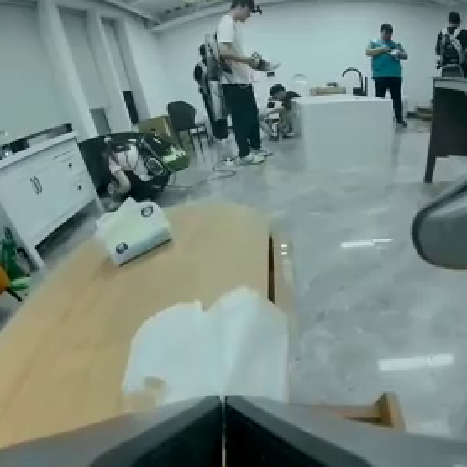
Question: Not the length, the width: how wide is the tissue box? Round it.
Answer: 13 centimetres

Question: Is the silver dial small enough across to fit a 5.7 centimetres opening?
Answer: No silver dial visible

Question: Quick one: depth of the counter @ (360, 120)? Round it.
Answer: 162 centimetres

